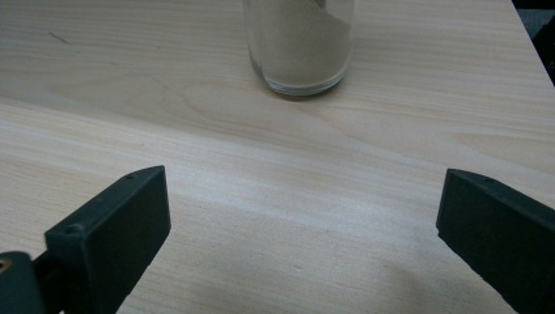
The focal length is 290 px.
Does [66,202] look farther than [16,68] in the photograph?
No

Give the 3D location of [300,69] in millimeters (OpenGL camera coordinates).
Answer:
(17, 61, -201)

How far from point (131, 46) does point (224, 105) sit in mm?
133

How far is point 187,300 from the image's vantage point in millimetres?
140

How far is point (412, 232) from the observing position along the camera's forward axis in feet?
0.507

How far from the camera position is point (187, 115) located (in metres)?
0.216

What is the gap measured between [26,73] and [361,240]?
0.317m

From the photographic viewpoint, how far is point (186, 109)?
0.721 feet

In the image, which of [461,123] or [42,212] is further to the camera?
[461,123]

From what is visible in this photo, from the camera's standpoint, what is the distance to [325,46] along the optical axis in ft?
0.631

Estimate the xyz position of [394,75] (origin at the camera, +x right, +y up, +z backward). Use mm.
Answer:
(96, 66, -231)

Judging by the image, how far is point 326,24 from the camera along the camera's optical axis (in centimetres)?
18.2

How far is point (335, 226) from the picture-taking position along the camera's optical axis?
0.521ft

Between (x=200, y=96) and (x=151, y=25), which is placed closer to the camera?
(x=200, y=96)

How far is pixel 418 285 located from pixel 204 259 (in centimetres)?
10.9

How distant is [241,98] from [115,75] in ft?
0.394

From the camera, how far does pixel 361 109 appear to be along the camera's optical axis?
0.690 feet

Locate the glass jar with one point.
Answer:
[301,45]
